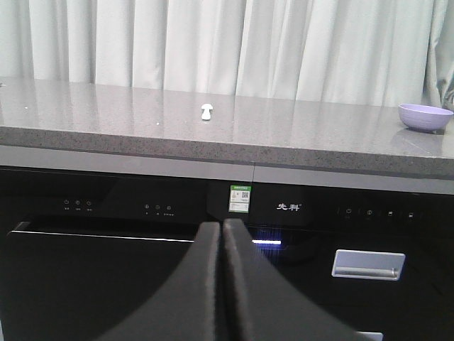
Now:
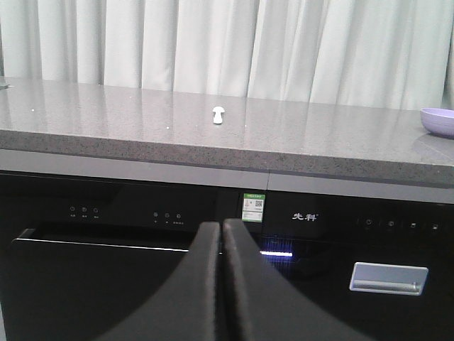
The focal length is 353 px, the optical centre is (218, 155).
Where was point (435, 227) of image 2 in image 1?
[410, 215]
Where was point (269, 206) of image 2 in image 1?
[254, 197]
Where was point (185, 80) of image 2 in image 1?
[175, 79]
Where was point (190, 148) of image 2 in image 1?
[179, 142]
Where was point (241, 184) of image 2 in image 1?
[228, 176]
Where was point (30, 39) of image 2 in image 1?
[21, 39]
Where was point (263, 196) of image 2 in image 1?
[249, 188]
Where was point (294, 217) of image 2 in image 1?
[278, 207]
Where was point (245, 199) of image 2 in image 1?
[232, 191]
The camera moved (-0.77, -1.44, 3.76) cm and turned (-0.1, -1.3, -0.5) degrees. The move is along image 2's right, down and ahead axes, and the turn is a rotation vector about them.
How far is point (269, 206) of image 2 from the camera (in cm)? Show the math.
Match in image 1: (254, 197)
Lens distortion: small
With the camera's turn undone = (254, 197) rotated by (0.1, 1.3, 0.5) degrees = (262, 197)
Parallax in y = 197 - 206 = -9 px, too small to triangulate
Estimated depth: about 74.5 cm
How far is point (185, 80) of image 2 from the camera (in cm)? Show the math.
Match in image 1: (175, 79)
Lens distortion: small
With the camera's turn undone = (175, 79) rotated by (0.1, 1.3, 0.5) degrees = (184, 78)
Parallax in y = 78 - 80 = -2 px, too small to triangulate
Estimated depth: about 128.2 cm
